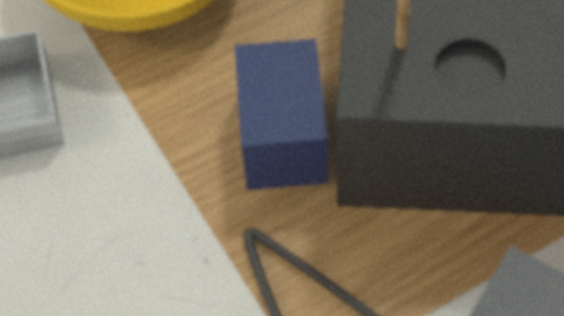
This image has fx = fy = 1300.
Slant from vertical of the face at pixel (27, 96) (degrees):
90
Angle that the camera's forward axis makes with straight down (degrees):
32
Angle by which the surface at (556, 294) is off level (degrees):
0
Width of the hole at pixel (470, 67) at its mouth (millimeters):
27
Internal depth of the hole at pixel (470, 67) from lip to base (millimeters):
6
